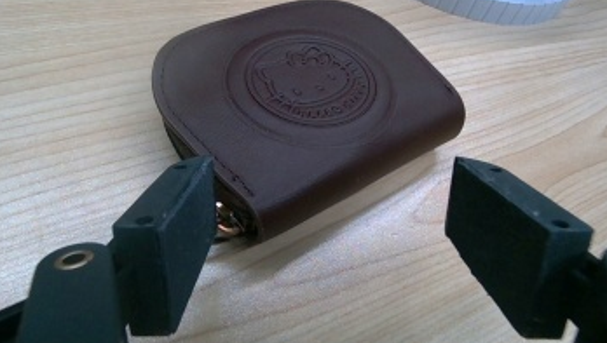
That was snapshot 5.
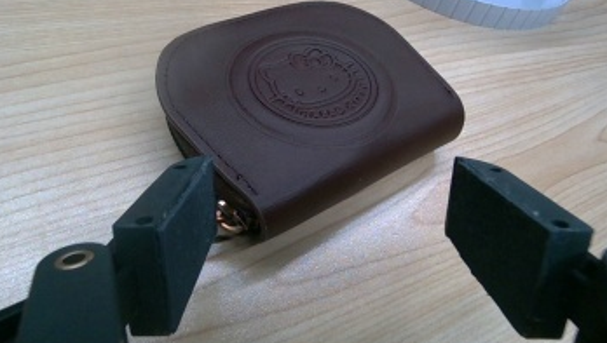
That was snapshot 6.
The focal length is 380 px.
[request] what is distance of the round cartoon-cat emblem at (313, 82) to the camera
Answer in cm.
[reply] 14.1 cm
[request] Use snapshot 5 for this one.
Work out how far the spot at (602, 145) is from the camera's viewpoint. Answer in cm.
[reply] 19.2 cm
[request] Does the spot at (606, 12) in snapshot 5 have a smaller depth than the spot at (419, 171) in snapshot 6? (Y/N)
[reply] N
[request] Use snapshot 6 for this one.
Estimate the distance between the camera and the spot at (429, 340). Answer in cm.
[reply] 12.1 cm
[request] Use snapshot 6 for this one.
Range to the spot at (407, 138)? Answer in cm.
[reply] 13.9 cm
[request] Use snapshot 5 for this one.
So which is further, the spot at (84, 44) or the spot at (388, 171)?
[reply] the spot at (84, 44)
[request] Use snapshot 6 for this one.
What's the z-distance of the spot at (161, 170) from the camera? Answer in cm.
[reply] 13.7 cm
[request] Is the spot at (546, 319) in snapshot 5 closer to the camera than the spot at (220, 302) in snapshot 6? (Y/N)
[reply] Y
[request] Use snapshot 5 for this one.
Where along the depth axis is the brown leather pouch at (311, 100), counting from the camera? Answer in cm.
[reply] 13.4 cm
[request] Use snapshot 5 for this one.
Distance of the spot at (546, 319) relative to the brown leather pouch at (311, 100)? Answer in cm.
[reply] 9.3 cm
